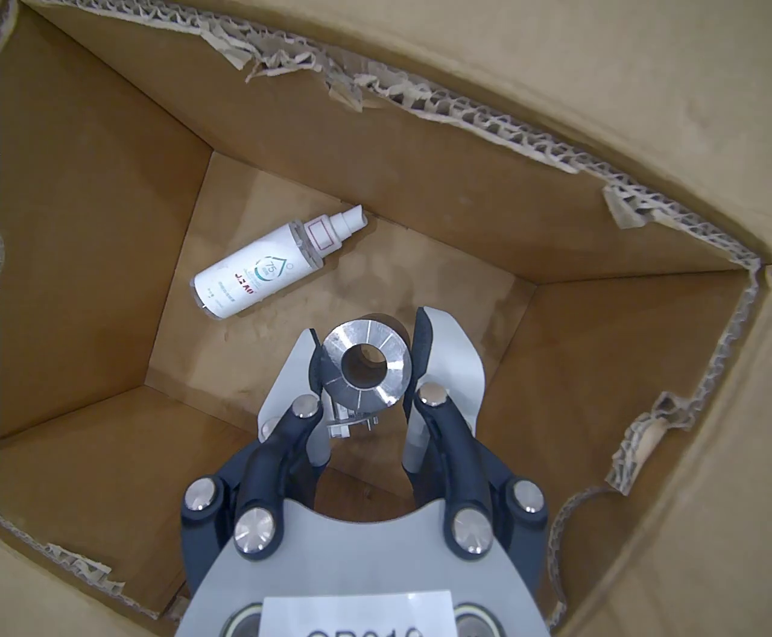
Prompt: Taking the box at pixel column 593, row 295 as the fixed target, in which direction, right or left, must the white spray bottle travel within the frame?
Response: Right

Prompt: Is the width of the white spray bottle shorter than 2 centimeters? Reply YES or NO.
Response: NO

